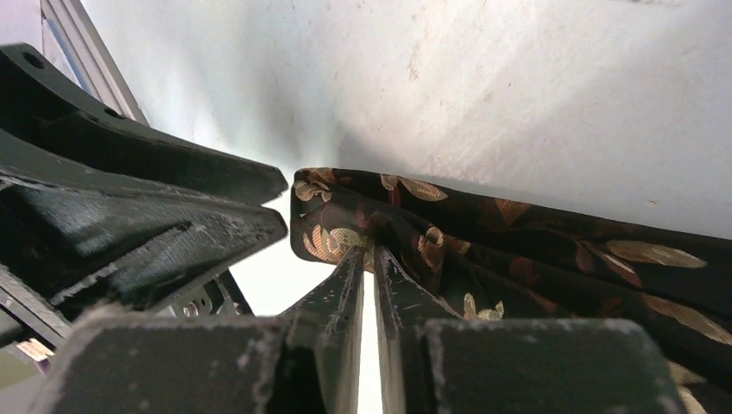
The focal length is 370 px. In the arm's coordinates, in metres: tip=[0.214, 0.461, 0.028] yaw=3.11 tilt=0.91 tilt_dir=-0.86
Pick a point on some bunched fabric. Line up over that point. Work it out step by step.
Bunched fabric: pixel (518, 258)
Spot straight below the gripper: (367, 252)
Gap right in the image ≈ 0.055 m
Gap up in the image ≈ 0.008 m
Image right, in the arm's axes = (cos(yaw), sin(yaw)) = (cos(3.11), sin(3.11)) = (-1.000, 0.032)
Image up, in the arm's axes = (-sin(yaw), cos(yaw)) = (-0.032, -1.000)
Move = gap right × image right + gap up × image up = 0.055 × (-1.000, 0.032) + 0.008 × (-0.032, -1.000) = (-0.055, -0.006) m
New position = tip + move = (0.214, 0.461) + (-0.055, -0.006) = (0.159, 0.455) m
Distance to move = √((-0.055)² + (-0.006)²) = 0.055 m
Lined up to begin with (within 0.02 m)? 0.055 ≥ 0.02, so no
